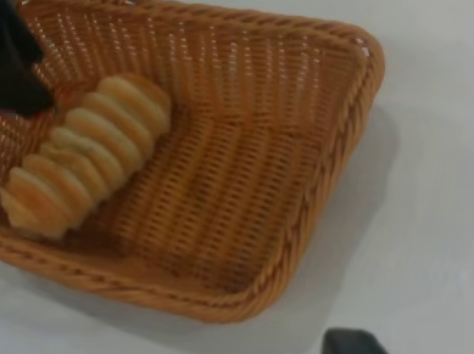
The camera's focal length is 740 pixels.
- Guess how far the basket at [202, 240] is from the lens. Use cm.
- About 49.9 cm from the camera.
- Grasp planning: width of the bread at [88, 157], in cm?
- Just about 6.2 cm.
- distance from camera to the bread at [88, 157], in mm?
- Roughly 504 mm from the viewpoint.
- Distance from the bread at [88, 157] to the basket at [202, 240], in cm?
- Roughly 9.6 cm in a straight line.
